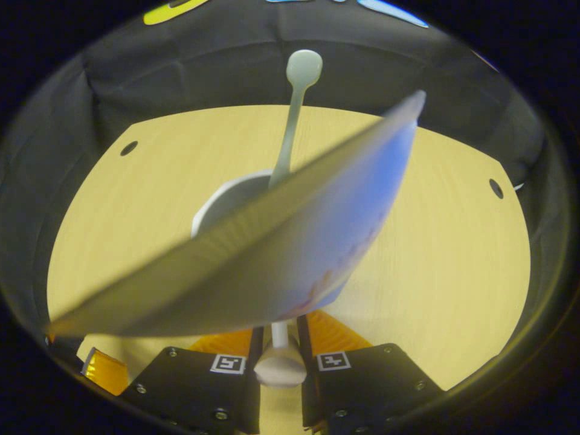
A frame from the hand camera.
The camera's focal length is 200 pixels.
Question: By how much does the camera's distance to point (240, 154) exceed its distance to point (176, 353)? Roughly is fine.
Answer: 0.20 m

Question: what is distance of point (324, 338) to the camera
Roughly is fine.
Answer: 0.09 m

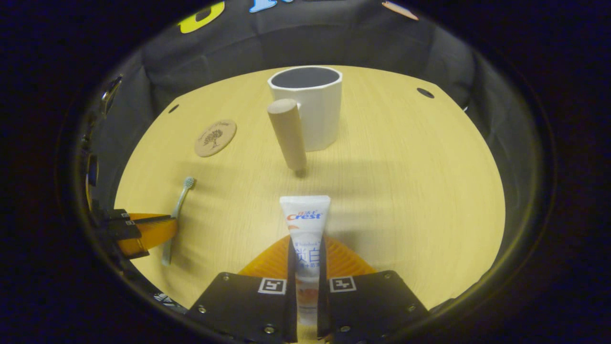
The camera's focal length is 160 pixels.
Question: By how much does the camera's distance to the coaster at (215, 137) exceed its distance to the cup at (310, 105)? Roughly is fine.
Answer: 0.09 m

Question: what is distance of the worktop at (405, 191) to the camera
Roughly is fine.
Answer: 0.15 m

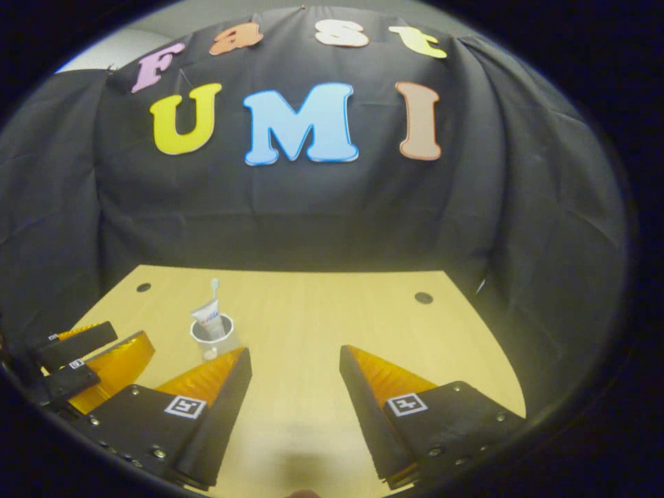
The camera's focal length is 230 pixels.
Question: what is distance of point (391, 404) to the camera
Roughly is fine.
Answer: 0.07 m

